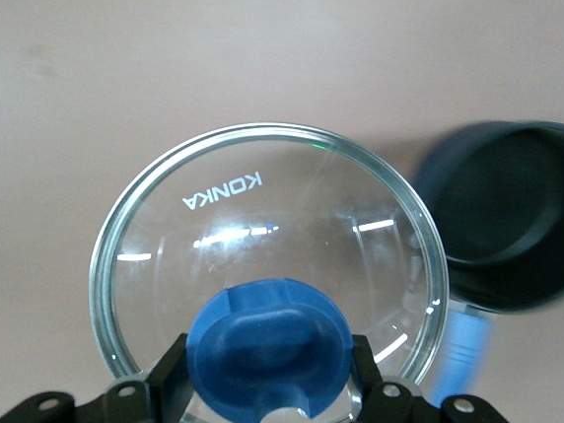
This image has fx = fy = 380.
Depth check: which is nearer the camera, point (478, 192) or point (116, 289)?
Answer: point (116, 289)
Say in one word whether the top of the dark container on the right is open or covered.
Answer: Open
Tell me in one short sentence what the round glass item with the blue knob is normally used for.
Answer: It is used to cover a pot or pan while cooking.
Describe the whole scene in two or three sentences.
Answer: A round, clear glass lid with a blue knob and the word KONKA on it fills the middle of the view, with black gripper fingers at the bottom edge. A dark, round container sits to its right, and something blue is partly visible at the lower right. The background is a plain beige surface.
